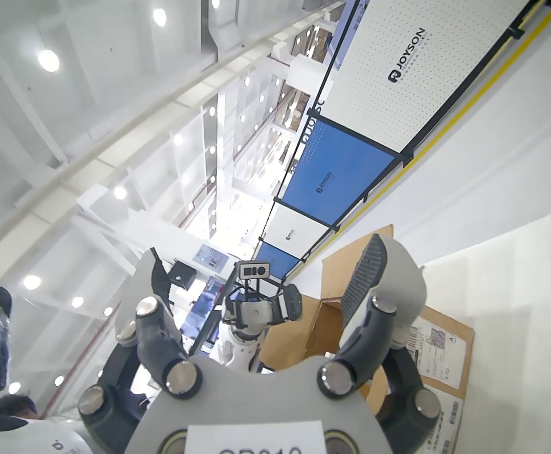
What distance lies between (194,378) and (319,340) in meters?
0.594

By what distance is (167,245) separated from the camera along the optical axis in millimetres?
3521

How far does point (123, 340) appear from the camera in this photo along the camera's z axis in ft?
0.236

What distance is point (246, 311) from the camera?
35.6 centimetres

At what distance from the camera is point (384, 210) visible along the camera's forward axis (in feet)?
7.184

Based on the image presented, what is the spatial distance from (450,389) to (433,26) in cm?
210.4

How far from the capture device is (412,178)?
1919 millimetres

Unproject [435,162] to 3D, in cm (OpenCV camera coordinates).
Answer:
(138.7, -52.5, 165.3)

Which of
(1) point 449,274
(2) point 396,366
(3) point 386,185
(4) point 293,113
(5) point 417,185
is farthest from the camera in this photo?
(4) point 293,113

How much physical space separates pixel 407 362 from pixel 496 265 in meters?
0.414

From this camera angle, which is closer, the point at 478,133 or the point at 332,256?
the point at 332,256

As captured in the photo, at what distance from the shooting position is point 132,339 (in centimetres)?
7.3

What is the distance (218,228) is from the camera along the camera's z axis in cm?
645.7

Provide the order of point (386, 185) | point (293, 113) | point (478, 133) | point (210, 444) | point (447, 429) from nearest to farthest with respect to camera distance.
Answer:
1. point (210, 444)
2. point (447, 429)
3. point (478, 133)
4. point (386, 185)
5. point (293, 113)

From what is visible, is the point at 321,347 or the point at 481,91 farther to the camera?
the point at 481,91

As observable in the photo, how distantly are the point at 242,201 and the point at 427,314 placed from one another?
6.403 metres

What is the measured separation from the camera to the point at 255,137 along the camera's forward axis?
6.139 meters

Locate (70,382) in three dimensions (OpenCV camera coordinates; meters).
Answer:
(-3.741, 2.965, 3.608)

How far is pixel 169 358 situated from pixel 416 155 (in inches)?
100.36

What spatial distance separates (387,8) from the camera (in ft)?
4.251

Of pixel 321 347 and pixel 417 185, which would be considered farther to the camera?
pixel 417 185

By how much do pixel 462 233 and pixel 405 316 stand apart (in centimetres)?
147.9

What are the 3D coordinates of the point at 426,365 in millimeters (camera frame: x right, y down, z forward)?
(231, 205, 288)
